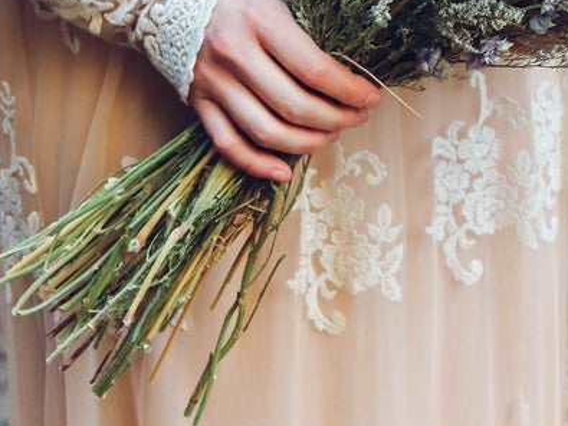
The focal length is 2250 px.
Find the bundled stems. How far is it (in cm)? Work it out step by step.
Position in the image: (151, 256)
Opposite edges: (13, 311), (307, 167)
Size in pixels = sqrt((307 - 13)^2 + (311 - 167)^2) = 327 px
Real size ≈ 19.1 cm
Distance from the camera = focal length * real size / size in pixels = 2250 * 19.1 / 327 = 131.4 cm
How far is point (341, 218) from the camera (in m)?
1.43
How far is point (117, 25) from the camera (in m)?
1.30
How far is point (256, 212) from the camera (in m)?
1.34
